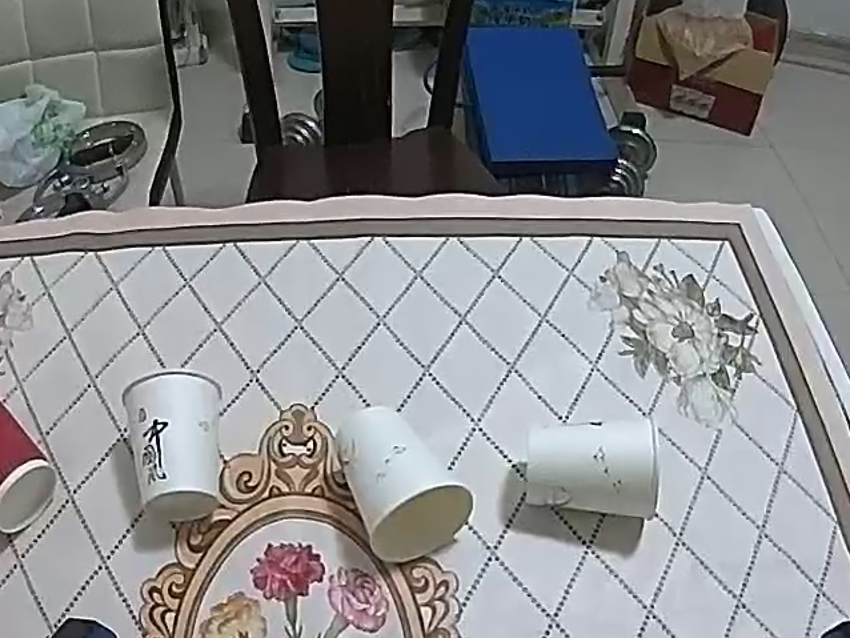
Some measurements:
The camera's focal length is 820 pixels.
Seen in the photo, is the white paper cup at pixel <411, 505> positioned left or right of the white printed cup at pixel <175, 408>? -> right
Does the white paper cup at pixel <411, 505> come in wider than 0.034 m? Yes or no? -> yes
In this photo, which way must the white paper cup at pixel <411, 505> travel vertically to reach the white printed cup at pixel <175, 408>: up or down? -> up
